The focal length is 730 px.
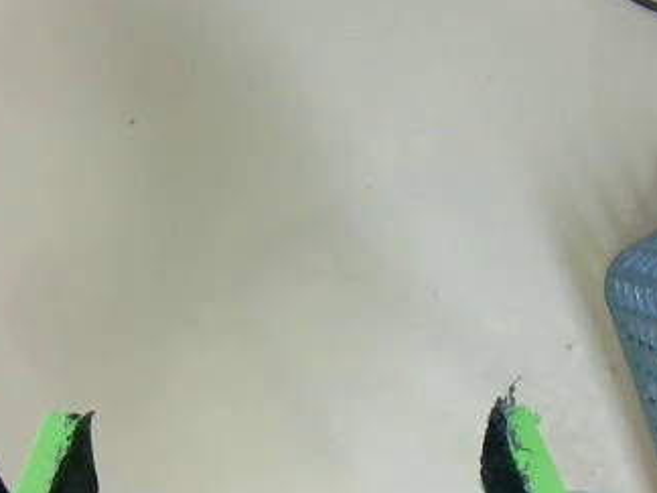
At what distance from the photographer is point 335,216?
323 millimetres

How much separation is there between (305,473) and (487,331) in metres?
0.107

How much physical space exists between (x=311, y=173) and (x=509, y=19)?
11.6 centimetres

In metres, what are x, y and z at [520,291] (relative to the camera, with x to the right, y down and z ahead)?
(0.088, 0.021, 0.329)

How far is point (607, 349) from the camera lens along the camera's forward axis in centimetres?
33.3

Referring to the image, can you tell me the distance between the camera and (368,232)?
0.324m

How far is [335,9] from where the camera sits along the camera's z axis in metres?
0.316

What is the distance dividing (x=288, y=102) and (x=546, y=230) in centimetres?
13.1

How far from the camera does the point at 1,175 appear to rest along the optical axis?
1.039 feet

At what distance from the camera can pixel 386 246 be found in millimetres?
325

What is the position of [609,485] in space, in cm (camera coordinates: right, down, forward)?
(14.2, 12.1, 33.8)

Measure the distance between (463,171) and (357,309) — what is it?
7.8cm

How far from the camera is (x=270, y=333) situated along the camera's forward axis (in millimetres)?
327

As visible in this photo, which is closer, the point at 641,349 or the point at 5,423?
the point at 641,349

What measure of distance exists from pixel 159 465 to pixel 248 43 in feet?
0.655

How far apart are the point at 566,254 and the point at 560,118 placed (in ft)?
0.205

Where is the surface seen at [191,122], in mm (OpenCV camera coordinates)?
(-61, -55, 318)

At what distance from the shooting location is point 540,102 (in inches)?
12.69

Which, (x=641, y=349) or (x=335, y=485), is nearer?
(x=641, y=349)

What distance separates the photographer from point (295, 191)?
0.322m

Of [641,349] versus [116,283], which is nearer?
[641,349]
